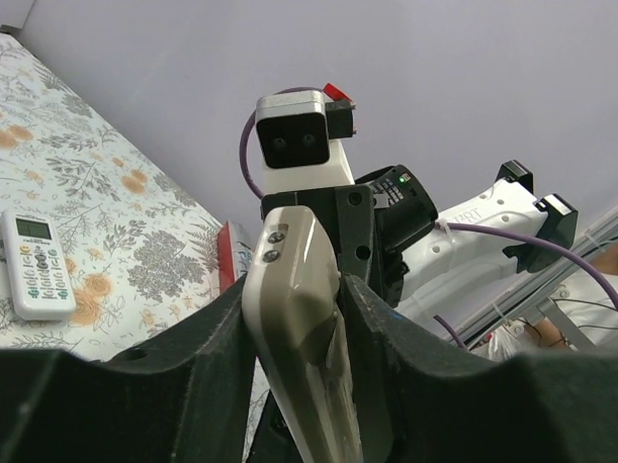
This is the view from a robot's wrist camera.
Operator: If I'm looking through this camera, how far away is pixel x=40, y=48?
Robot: I'd say 75.0 centimeters.
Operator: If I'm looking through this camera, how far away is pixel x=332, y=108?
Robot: I'd say 24.1 centimeters.
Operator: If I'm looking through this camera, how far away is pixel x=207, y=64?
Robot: I'd say 71.9 centimeters.
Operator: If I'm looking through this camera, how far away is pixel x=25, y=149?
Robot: I'd say 51.0 centimeters.
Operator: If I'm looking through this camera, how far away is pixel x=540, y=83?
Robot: I'd say 65.6 centimeters.
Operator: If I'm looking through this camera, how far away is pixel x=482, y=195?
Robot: I'd say 42.8 centimeters.
